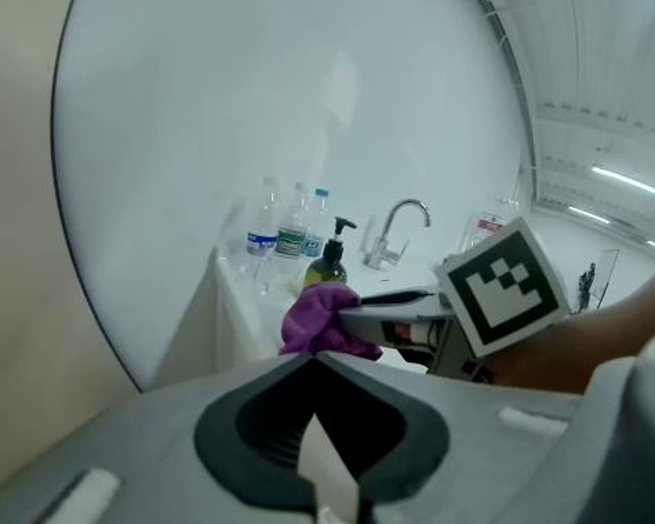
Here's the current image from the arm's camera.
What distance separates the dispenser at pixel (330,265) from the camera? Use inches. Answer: 11.1 inches
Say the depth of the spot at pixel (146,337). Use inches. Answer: 16.0 inches
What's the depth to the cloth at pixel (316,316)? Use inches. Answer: 8.5 inches
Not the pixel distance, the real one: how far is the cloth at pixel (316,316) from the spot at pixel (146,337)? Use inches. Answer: 19.7 inches
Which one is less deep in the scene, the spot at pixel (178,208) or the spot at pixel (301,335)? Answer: the spot at pixel (301,335)
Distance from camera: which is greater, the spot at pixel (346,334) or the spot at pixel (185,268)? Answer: the spot at pixel (185,268)
